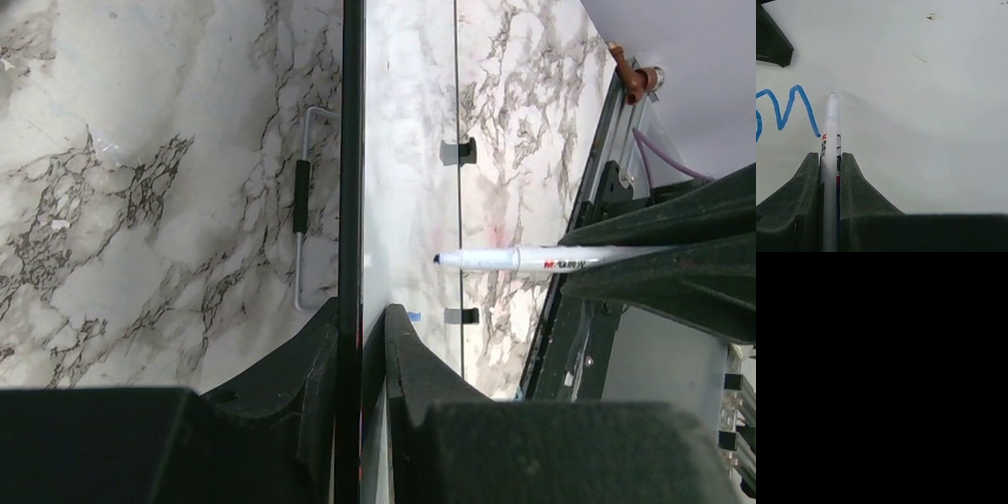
Can you measure the surface at (873, 28) to the marker @ (831, 119)?
2.4 inches
Depth estimate for the marker @ (831, 119), please.
6.3 inches
If I'm looking through this camera, how far away is the surface at (873, 28)?
6.9 inches
Which is nearer to the camera, would you say: the surface at (762, 65) or the surface at (952, 124)?
The surface at (762, 65)
For this image, determine the depth of the surface at (907, 129).
8.3 inches
How much distance separates the camera from the surface at (946, 164)?
8.9 inches
Report the point-to-point distance between the surface at (762, 65) and the surface at (952, 124).
5.1 inches
Estimate the distance that separates the surface at (787, 31) and the surface at (907, 129).
3.9 inches
